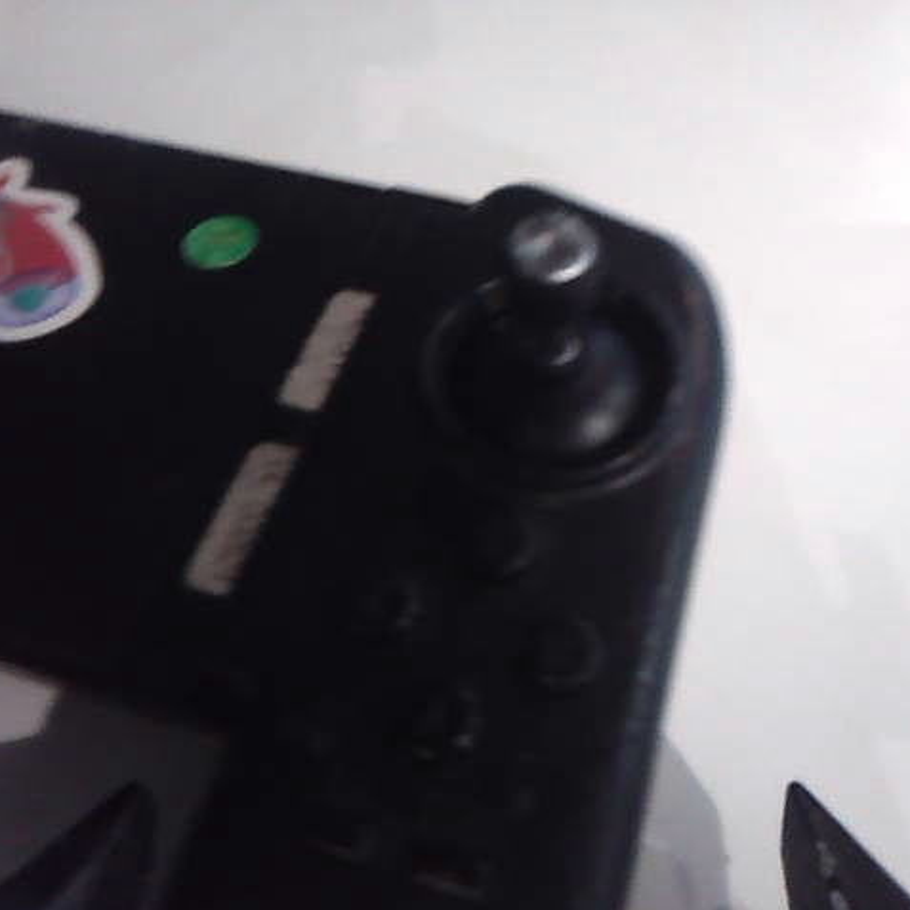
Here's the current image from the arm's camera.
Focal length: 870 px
Q1. How far should you strafe to line up with the remote control at 302,353?
A: left: 0.021 metres
B: right: 0.021 metres
A1. A

Q2. Distance the end effector must still advance to draw even with the remote control at 302,353?
A: 0.033 metres
B: 0.052 metres
A2. A

Q3. How much higher or lower than the tool line is the remote control at 302,353, as seen by the wrist camera?
A: down: 0.037 metres
B: up: 0.037 metres
A3. B

